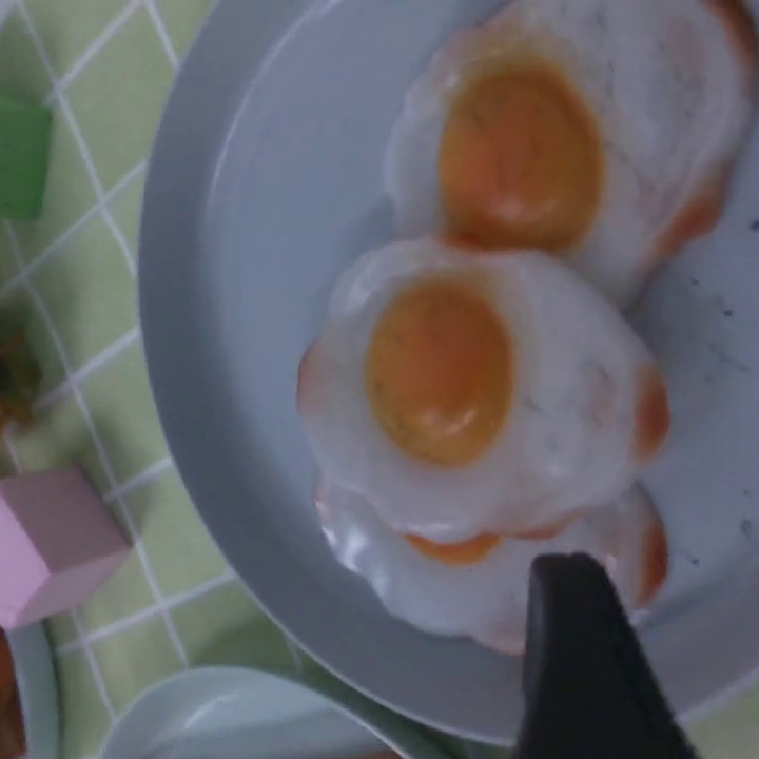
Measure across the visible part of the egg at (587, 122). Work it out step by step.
Real size ~ 7.0 cm
Edges: (424, 71), (730, 168)
Apparent size = sqrt((730 - 424)**2 + (168 - 71)**2) = 321 px
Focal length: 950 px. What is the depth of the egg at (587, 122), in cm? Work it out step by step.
Distance = focal length * real size / apparent size = 950 * 7.0 / 321 = 20.7 cm
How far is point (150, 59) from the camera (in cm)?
27.8
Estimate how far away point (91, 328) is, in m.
0.312
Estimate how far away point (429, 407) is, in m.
0.209
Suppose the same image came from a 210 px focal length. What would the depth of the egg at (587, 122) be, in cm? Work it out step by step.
Distance = focal length * real size / apparent size = 210 * 7.0 / 321 = 4.6 cm
